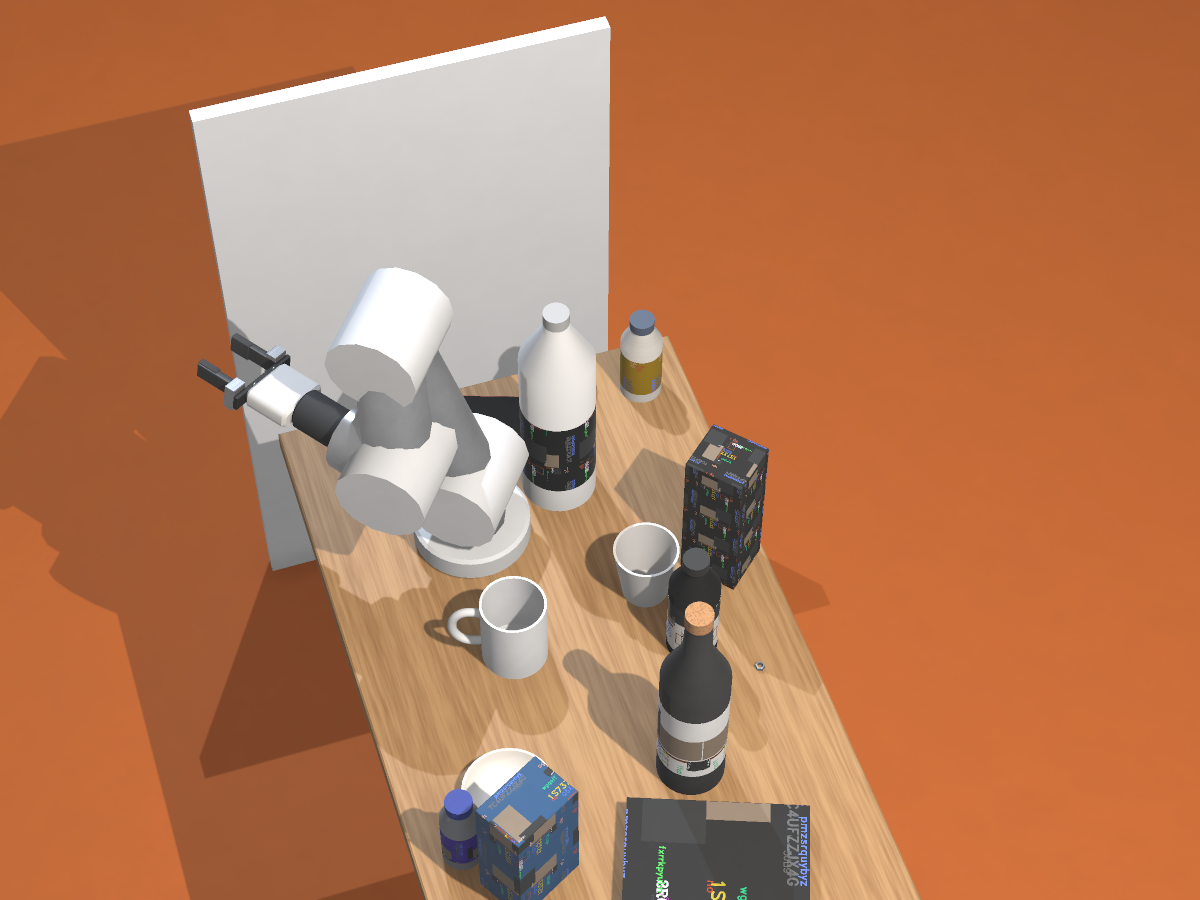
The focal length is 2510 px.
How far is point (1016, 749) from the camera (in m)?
3.538
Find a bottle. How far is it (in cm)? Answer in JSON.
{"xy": [641, 358], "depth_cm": 300.8}
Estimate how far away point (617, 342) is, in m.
3.986
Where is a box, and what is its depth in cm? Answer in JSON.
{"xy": [725, 502], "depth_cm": 278.7}
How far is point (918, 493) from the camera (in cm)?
380.8
